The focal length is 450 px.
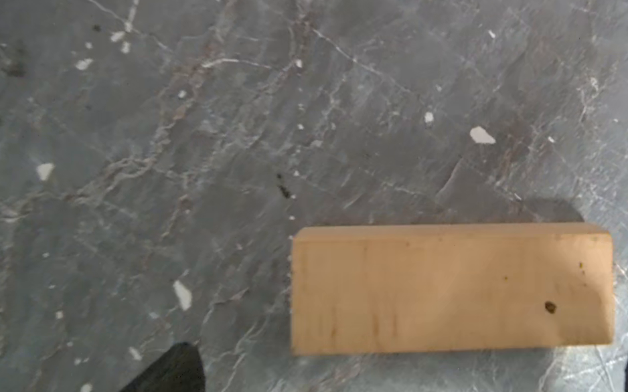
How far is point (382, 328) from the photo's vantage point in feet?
0.351

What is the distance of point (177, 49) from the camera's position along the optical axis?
122 millimetres

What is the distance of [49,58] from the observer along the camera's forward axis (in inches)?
5.04

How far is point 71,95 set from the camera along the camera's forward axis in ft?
0.421

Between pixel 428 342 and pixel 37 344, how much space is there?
9.7 cm

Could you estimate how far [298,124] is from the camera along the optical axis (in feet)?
0.392

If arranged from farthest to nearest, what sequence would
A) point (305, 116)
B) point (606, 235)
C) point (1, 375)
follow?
point (1, 375) > point (305, 116) > point (606, 235)

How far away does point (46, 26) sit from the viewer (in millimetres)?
127

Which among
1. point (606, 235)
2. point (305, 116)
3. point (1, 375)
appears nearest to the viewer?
point (606, 235)

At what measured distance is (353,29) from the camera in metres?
0.114

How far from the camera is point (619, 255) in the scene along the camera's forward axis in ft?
0.358

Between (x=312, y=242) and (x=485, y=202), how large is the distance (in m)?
0.045

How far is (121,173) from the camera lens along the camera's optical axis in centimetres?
12.8

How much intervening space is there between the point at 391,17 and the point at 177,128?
0.202 ft

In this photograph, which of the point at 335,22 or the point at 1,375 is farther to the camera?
the point at 1,375

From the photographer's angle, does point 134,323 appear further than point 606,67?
Yes

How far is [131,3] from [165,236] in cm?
5.6

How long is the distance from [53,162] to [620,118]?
0.484 feet

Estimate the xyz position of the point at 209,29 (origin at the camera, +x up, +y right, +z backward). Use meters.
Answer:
(0.041, -0.026, -0.120)

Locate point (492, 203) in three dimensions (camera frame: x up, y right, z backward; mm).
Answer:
(-2, 47, -113)

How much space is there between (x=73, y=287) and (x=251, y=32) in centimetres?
7.4

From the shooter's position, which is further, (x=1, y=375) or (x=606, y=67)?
(x=1, y=375)

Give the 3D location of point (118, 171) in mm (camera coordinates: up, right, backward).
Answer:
(7, -47, -129)
